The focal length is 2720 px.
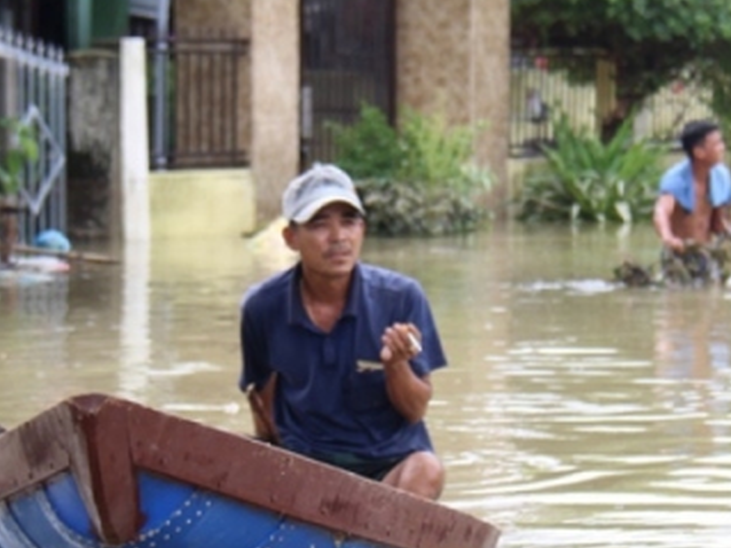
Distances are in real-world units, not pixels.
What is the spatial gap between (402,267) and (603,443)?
383 inches

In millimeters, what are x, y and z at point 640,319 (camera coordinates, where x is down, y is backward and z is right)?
(260, -15425, 1561)

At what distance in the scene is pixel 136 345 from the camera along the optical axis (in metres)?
14.2

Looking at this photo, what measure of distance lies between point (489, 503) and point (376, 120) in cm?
1638

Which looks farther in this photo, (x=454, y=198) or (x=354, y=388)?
(x=454, y=198)

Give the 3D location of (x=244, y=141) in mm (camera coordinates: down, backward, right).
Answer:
(-1190, -24407, -1088)

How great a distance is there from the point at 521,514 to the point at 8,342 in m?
5.88

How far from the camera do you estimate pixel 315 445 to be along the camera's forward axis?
7.19 metres

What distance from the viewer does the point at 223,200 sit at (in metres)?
24.1

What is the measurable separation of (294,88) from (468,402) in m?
13.4

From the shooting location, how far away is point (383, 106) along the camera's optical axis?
2725cm

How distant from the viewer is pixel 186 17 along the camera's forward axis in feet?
80.2

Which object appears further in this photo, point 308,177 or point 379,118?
point 379,118

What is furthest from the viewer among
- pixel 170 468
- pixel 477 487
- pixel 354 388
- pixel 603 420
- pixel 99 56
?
pixel 99 56

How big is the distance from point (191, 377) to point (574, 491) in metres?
3.79

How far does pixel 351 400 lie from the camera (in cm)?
718

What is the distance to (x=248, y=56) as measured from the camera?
2421 cm

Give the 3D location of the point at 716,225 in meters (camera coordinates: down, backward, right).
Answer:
(-0.31, -17.43, 2.25)

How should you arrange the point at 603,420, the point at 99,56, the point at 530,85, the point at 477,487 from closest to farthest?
the point at 477,487
the point at 603,420
the point at 99,56
the point at 530,85

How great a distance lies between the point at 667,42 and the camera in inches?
1094

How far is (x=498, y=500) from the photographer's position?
358 inches

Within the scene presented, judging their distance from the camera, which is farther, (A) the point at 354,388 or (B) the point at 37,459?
(A) the point at 354,388

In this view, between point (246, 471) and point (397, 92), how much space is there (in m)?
21.3
